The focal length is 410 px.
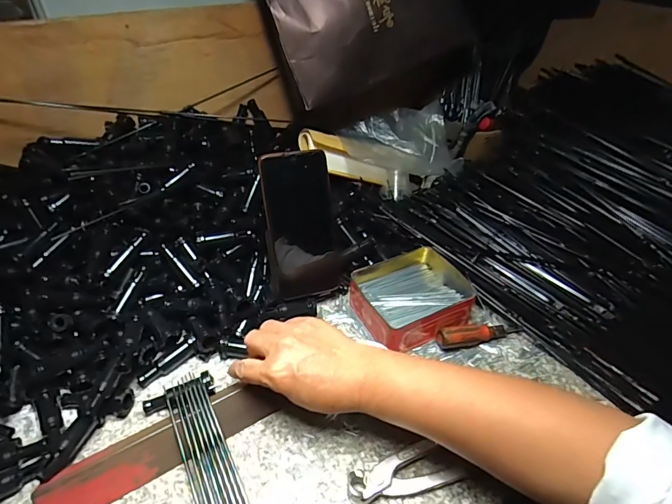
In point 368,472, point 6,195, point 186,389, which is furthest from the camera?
point 6,195

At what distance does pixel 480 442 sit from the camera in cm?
29.7

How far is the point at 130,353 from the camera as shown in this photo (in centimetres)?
39.2

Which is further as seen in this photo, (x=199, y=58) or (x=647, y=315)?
(x=199, y=58)

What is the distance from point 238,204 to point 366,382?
0.299 m

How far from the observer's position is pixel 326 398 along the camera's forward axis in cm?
33.7

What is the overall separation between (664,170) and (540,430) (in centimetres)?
40.7

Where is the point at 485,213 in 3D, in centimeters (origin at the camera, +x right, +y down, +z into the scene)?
(19.9, -5.2, 54.8)

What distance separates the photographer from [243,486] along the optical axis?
35.1 centimetres

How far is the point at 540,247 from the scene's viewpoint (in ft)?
1.680

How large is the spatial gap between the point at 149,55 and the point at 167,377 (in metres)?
0.418

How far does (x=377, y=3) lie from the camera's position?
22.00 inches

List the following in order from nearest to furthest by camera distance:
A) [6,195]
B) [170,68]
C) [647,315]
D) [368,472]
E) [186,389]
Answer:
[368,472]
[186,389]
[647,315]
[6,195]
[170,68]

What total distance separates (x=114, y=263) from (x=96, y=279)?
0.025m

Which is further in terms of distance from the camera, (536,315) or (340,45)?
(340,45)

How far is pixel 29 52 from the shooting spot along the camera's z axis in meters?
0.499

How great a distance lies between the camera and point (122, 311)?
433 mm

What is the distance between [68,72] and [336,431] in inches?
21.56

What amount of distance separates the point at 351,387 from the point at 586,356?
279 mm

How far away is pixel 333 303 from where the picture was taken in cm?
51.6

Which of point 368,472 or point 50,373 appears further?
point 50,373

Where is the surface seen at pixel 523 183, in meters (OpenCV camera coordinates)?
(0.258, -0.094, 0.563)

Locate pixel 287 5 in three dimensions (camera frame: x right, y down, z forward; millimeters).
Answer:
(-64, -321, 536)
